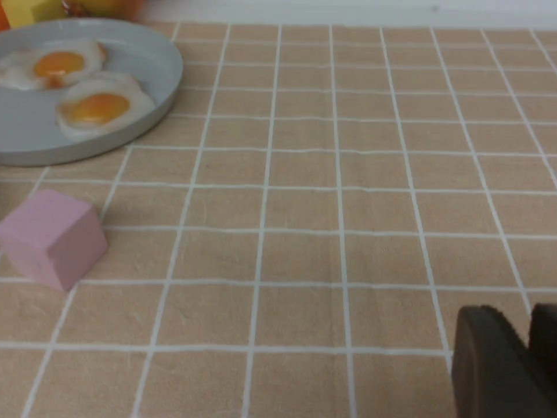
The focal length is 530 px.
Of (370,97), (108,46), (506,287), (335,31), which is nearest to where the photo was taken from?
(506,287)

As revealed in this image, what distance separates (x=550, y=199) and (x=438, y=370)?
0.152 m

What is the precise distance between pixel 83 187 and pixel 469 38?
14.28 inches

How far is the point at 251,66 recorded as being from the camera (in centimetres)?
45.1

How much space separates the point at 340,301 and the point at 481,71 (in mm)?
274

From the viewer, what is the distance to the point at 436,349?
0.254 metres

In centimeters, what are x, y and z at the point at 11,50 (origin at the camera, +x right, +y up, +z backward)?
(-22.0, 13.0, -44.9)

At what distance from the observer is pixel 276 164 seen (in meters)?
0.356

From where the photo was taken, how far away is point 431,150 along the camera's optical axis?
0.365 meters

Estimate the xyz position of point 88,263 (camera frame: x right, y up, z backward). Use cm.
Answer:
(-10.3, -3.0, -29.0)

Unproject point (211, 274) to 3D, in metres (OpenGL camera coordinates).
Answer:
(-0.037, -0.036, -0.289)

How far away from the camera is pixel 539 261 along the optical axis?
11.50 inches

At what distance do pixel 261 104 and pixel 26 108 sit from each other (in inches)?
6.79

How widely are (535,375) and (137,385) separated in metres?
0.203

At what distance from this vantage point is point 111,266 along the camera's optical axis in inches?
11.58

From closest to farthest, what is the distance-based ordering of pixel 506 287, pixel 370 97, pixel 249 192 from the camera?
pixel 506 287 → pixel 249 192 → pixel 370 97

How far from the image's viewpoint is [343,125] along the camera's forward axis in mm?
389

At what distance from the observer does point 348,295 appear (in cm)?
27.8

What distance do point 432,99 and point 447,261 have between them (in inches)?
6.64

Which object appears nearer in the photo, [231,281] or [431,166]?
[231,281]

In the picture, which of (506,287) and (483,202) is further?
(483,202)

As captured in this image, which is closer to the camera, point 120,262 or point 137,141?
point 120,262

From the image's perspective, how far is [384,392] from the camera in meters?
0.238
